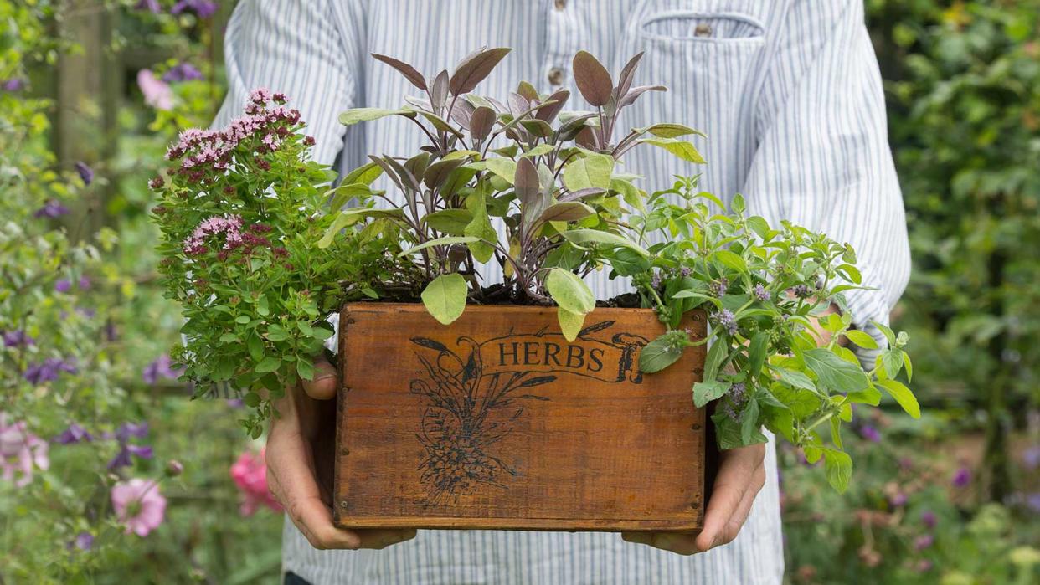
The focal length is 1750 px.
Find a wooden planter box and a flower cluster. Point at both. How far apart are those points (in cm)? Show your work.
Wooden planter box: pixel (514, 424), depth ≈ 128.3 cm
Flower cluster: pixel (235, 136), depth ≈ 130.3 cm
Difference in the image plane ≈ 29.8 cm
Depth difference = 130.3 − 128.3 = 2.0 cm
Total distance = √(difference in the image plane² + depth difference²) = √(29.8² + 2.0²) = 29.9 cm
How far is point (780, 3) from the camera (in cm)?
159.7
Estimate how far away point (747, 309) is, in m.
1.280
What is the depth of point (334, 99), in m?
1.588
